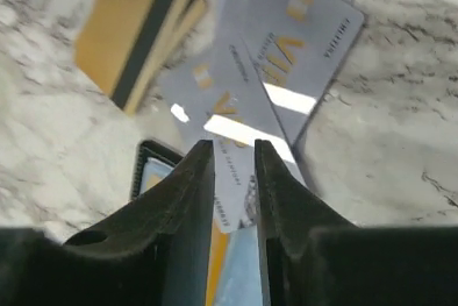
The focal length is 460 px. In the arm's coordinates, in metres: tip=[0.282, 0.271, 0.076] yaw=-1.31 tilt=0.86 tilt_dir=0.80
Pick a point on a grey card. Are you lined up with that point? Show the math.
Grey card: at (299, 30)
Where the gripper would land if lowered straight down: (309, 116)
Error right in the picture ≈ -0.005 m
Error up in the picture ≈ 0.036 m
Picture right, in the arm's axes = (cos(yaw), sin(yaw)) = (cos(-1.31), sin(-1.31)) = (0.258, -0.966)
Picture up, in the arm's axes = (-sin(yaw), cos(yaw)) = (0.966, 0.258)
Move = error right · picture right + error up · picture up = -0.005 · (0.258, -0.966) + 0.036 · (0.966, 0.258) = (0.033, 0.014) m
Target = tip + move = (0.282, 0.271) + (0.033, 0.014) = (0.315, 0.285) m
Distance to move = √(0.033² + 0.014²) = 0.036 m
Lined up (within 0.02 m)? 0.036 ≥ 0.02, so no
